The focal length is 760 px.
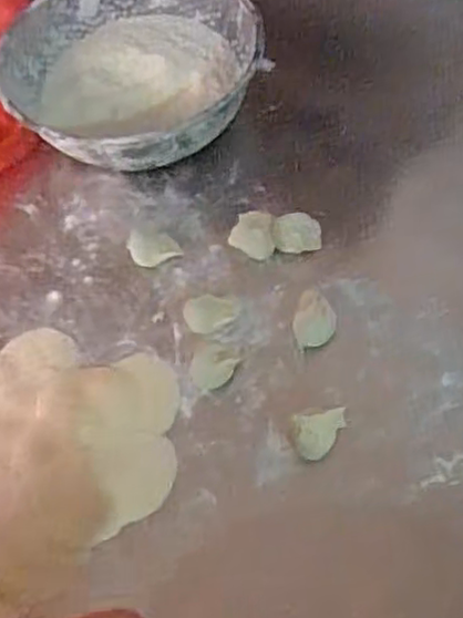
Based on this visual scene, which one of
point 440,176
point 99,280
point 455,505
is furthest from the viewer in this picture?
point 440,176

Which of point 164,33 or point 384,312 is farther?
point 164,33

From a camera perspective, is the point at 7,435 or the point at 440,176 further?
the point at 440,176

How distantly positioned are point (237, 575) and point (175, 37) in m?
0.48

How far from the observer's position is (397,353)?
1.851 ft

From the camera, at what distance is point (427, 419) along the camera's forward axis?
1.763ft

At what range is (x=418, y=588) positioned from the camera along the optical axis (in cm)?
49.4

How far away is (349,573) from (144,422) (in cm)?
17.3

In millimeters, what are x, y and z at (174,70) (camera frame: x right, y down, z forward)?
(-53, -221, 694)

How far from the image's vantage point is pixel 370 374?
559 millimetres

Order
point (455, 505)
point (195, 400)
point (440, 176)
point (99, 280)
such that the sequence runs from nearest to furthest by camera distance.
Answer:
1. point (455, 505)
2. point (195, 400)
3. point (99, 280)
4. point (440, 176)

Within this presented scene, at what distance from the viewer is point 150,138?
587mm

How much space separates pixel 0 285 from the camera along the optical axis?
2.063 ft

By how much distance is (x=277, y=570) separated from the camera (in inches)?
20.16

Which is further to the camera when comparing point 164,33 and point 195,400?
point 164,33

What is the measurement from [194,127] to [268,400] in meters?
0.22

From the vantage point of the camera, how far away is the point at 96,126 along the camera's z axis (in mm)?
690

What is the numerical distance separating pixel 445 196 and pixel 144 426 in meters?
0.33

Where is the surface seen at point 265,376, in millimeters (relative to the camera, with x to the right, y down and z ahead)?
(26, 49, 569)

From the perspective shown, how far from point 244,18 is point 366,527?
0.45 m

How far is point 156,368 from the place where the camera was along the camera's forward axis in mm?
576

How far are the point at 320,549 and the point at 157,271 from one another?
24.6 cm

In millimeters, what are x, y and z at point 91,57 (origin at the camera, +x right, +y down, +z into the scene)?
(-130, -234, 699)
